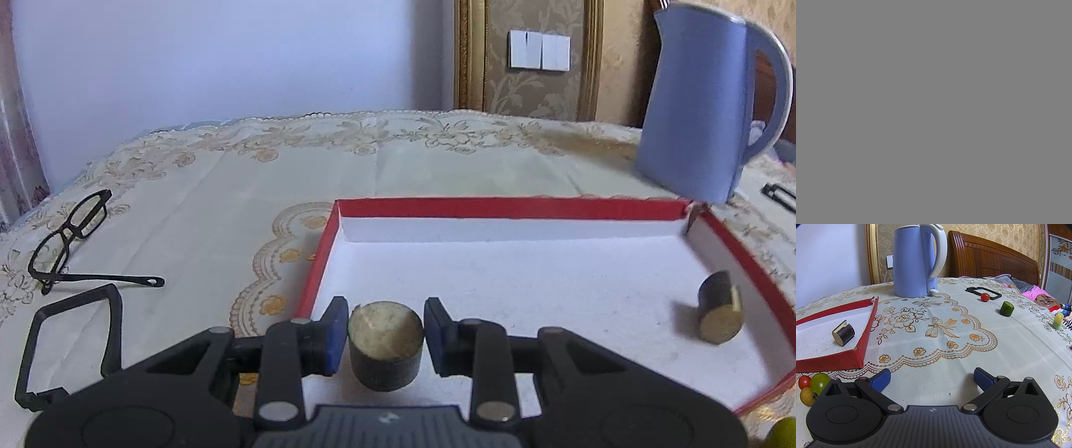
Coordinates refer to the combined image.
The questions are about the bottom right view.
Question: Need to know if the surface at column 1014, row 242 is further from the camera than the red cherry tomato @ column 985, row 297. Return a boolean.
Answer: True

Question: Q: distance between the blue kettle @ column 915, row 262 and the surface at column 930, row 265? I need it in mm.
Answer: 43 mm

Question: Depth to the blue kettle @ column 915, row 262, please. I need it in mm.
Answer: 310 mm

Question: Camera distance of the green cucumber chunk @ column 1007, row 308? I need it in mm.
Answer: 268 mm

